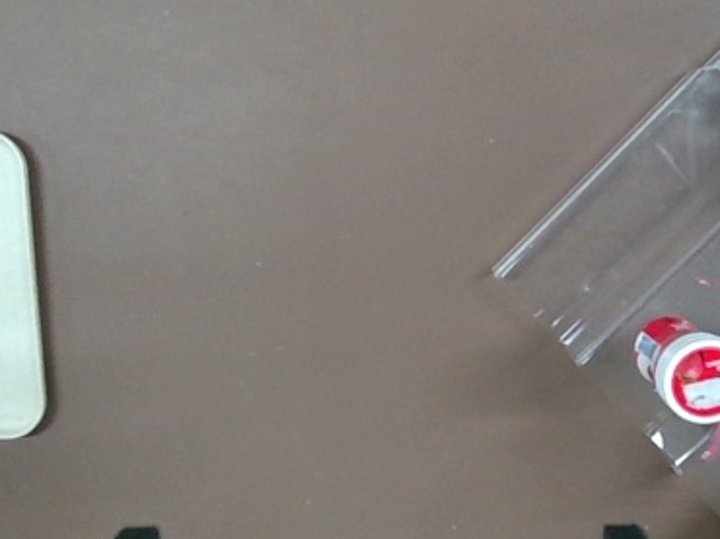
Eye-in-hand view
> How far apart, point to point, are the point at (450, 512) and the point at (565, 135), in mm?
I get 324 mm.
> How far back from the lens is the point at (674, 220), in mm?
Its depth is about 582 mm.
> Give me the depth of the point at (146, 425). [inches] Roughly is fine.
It's 26 in away.
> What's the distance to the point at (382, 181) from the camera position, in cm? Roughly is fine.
It's roughly 61 cm from the lens.
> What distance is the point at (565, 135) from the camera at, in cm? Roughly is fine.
That's 59 cm.
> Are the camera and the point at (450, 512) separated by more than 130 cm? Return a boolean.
False
